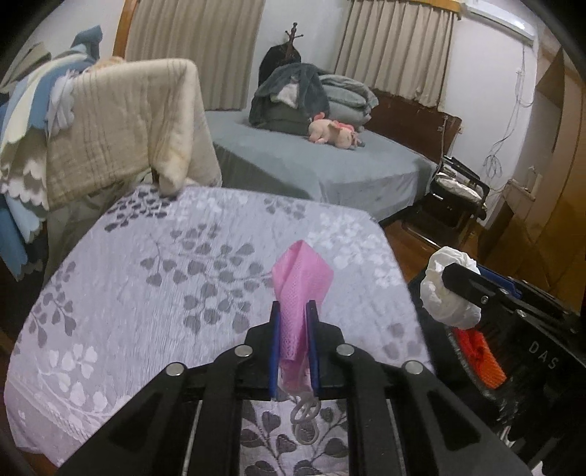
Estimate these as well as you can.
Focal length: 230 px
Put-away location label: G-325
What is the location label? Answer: G-325
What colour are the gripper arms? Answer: Black
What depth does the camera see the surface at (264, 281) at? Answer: 11.6 inches
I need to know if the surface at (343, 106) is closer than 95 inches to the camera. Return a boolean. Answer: True
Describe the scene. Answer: A bedroom with a floral-patterned cover spread in the foreground and a second bed near curtained windows. Black robot grippers reach in, one holding a soft pink item and another near a crumpled white one. Folded bedding and draped fabrics are around the room.
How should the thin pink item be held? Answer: Gently, without pulling or tearing it
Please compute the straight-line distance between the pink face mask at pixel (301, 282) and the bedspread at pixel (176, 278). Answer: 8.5 inches
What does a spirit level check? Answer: Whether a surface is level or plumb
